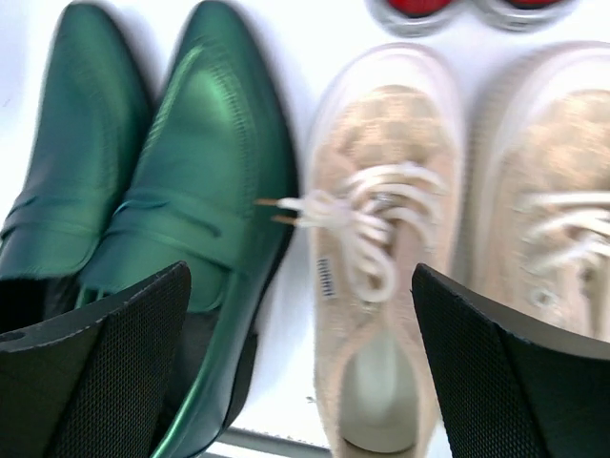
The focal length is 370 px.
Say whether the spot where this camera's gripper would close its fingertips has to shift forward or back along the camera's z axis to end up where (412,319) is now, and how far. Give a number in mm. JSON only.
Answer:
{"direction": "forward", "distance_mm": 22}

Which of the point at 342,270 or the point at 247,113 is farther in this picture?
the point at 247,113

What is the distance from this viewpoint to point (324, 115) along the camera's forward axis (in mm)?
214

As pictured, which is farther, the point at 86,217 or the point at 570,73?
the point at 86,217

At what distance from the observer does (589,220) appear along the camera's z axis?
167mm

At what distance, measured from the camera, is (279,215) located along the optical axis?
23.0 centimetres

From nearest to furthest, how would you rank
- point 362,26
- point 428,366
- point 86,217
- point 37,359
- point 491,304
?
point 37,359 → point 491,304 → point 428,366 → point 86,217 → point 362,26

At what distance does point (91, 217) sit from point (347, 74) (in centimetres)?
17.1

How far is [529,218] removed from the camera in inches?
6.86

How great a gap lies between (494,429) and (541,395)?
24mm

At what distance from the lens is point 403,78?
19.8 cm

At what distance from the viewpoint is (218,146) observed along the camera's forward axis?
21.9cm

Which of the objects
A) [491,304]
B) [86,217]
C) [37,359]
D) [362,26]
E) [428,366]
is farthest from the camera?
[362,26]

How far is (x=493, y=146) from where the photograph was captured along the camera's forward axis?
19.7 cm

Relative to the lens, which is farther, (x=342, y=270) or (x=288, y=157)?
(x=288, y=157)

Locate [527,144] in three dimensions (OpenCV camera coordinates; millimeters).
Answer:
(112, -43, 187)

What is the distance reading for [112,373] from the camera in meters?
0.092

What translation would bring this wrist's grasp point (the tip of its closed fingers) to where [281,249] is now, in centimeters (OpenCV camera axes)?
(-1.4, -0.4, 10.4)

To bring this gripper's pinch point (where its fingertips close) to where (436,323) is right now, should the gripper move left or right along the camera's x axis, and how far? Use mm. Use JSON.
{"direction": "right", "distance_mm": 47}

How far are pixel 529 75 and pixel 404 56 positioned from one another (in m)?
0.064

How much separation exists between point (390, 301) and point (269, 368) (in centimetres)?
14.0

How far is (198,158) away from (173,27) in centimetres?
13.7

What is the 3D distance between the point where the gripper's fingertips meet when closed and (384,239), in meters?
0.054

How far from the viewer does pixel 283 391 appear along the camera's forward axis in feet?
0.892

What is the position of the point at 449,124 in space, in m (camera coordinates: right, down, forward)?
(0.075, -0.055, 0.196)

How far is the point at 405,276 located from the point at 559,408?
11.1cm

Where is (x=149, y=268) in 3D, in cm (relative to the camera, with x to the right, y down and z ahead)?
(-8.1, 2.1, 19.3)
